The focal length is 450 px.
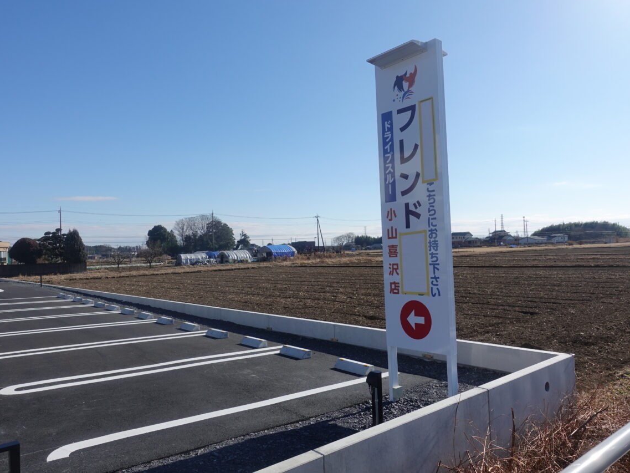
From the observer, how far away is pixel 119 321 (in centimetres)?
1109

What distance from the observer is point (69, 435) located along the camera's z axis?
4.14 m

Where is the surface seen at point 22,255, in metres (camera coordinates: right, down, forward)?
(-31.21, 2.02, 47.50)

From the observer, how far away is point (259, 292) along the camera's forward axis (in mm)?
17753

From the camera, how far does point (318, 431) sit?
4.15 m

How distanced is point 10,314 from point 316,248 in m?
54.8

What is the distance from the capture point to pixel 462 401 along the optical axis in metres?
3.54

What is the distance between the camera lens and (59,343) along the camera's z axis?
842 cm

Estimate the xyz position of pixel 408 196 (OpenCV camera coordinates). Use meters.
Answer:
(0.95, -0.41, 4.58)

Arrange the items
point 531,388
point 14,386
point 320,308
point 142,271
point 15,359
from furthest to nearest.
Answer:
point 142,271 > point 320,308 > point 15,359 > point 14,386 > point 531,388

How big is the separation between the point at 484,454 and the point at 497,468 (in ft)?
0.39

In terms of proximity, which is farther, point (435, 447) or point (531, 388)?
point (531, 388)

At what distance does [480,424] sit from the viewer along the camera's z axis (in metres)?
3.70

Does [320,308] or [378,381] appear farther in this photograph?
[320,308]

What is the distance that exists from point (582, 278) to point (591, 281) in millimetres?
1138

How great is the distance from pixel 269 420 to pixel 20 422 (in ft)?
8.17

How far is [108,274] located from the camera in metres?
36.7

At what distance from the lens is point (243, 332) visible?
9.21 metres

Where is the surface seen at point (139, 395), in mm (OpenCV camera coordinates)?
(-2076, 1880, 5270)

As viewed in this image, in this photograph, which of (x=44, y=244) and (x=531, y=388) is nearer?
(x=531, y=388)

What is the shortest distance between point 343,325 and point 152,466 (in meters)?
4.61

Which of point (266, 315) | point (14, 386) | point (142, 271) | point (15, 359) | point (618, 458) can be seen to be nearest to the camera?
point (618, 458)

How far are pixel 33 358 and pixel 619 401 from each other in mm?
8105
